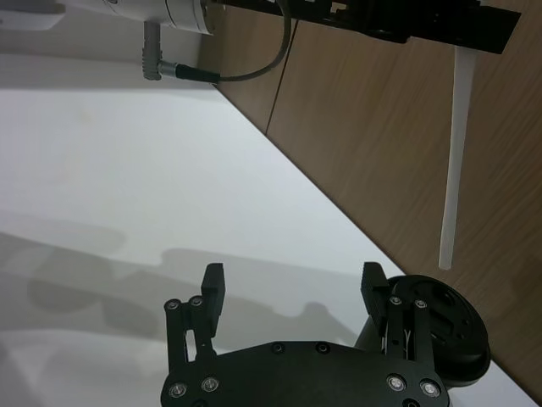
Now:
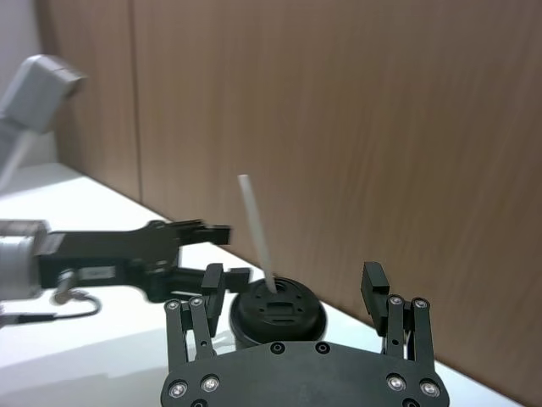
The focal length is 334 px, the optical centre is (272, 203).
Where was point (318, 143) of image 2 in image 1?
[490, 118]
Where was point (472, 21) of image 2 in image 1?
out of view
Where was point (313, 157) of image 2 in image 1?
[477, 134]
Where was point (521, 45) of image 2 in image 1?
out of view
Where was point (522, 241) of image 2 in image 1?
out of view
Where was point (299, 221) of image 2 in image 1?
[428, 204]
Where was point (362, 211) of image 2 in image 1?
[524, 216]
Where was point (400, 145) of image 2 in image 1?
out of view
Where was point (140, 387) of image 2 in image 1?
[230, 331]
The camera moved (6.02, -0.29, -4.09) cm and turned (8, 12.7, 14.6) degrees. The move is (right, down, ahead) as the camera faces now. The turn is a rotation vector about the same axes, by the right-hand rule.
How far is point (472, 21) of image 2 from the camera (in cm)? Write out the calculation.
In image 1: out of view, so can't triangulate
Depth ≈ 28.8 cm
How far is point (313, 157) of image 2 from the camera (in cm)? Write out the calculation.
In image 1: (477, 134)
Lens distortion: small
Corrected for the turn = (477, 134) rotated by (-8, -12.7, -14.6) degrees = (368, 151)
Disparity in x = 368 - 313 = 55 px
Pixels from centre = 368 - 272 = 96 px
Depth = (focal length × move right - pixels from centre × move ahead) / disparity = (334 × 6.02 - 96 × (-4.09)) / 55 = (2010.68 - (-392.64)) / 55 = 2403.32 / 55 = 43.7 cm
